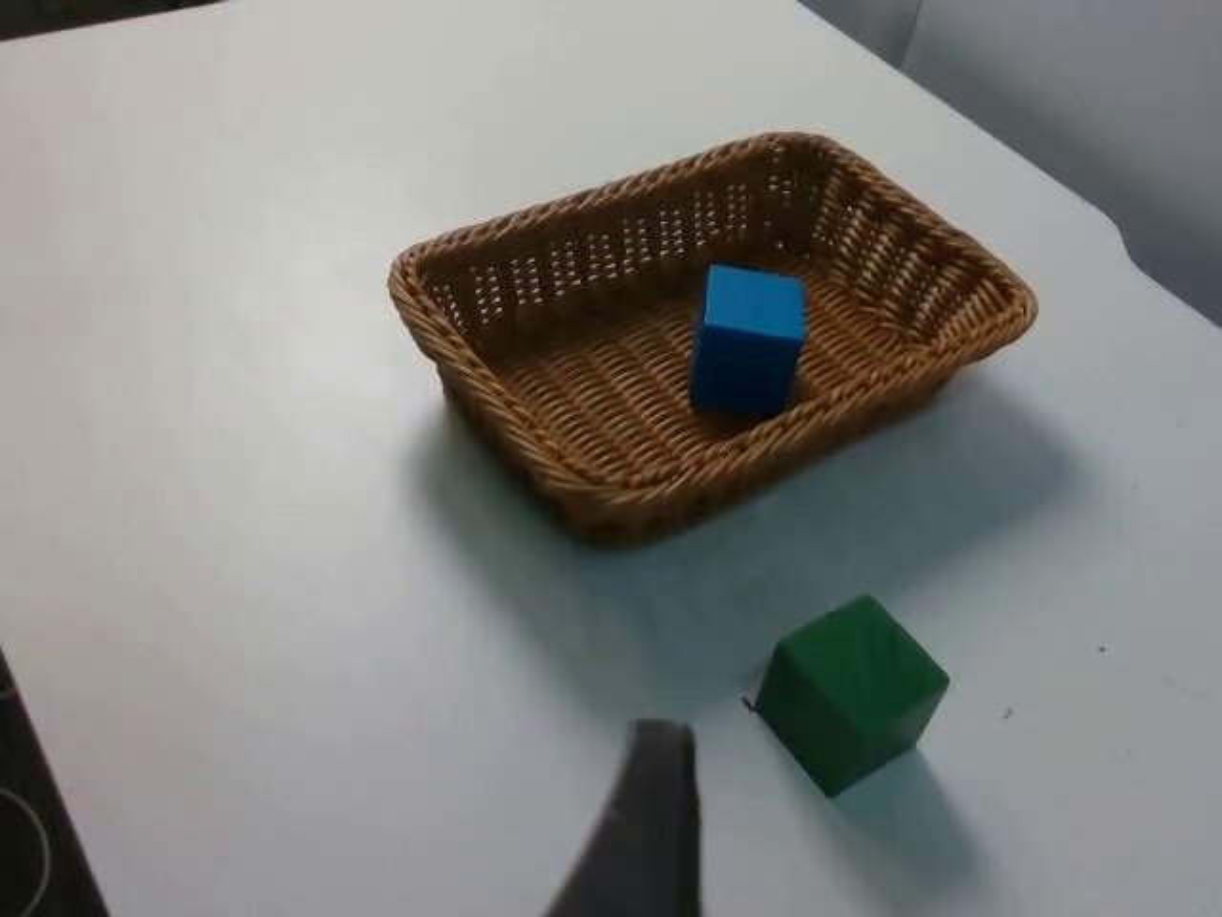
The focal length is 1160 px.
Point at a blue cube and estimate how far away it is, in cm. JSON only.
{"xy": [745, 339], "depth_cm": 56.6}
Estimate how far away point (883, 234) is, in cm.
66.7
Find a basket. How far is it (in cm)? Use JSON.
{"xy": [501, 409], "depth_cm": 50.1}
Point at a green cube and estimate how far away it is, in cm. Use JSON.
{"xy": [854, 694], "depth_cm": 44.6}
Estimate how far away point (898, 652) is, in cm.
46.1
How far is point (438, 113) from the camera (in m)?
0.782
